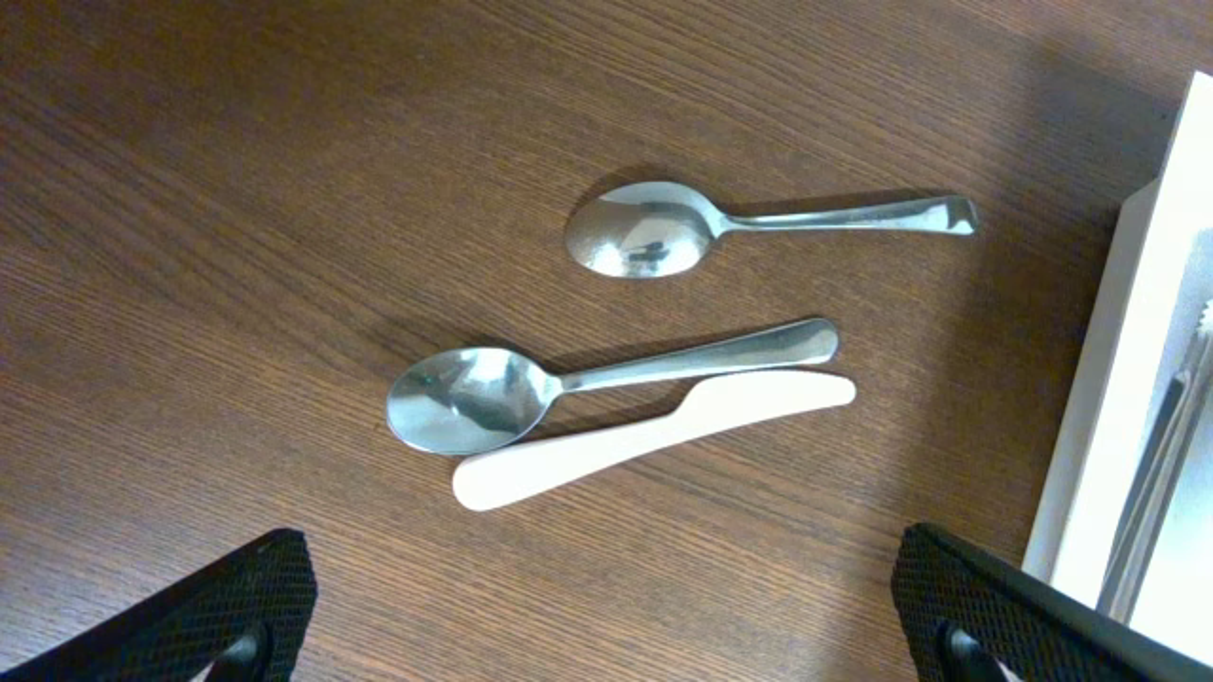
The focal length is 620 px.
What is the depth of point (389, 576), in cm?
24.1
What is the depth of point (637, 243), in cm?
26.5
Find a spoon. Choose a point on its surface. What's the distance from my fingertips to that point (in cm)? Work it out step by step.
Where the fingertips would meet: pixel (602, 560), depth ≈ 9.5 cm
Spoon: pixel (641, 233), depth ≈ 26.5 cm
Forward = object depth - fingertip depth = 26.5 - 9.5 = 17.0 cm
Right of the fingertips ≈ 1.5 cm
Down from the fingertips ≈ -8.0 cm
Straight-line distance = sqrt(forward^2 + right^2 + down^2) = sqrt(17.0^2 + 1.5^2 + (-8.0)^2) = 18.8 cm
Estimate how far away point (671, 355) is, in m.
0.26
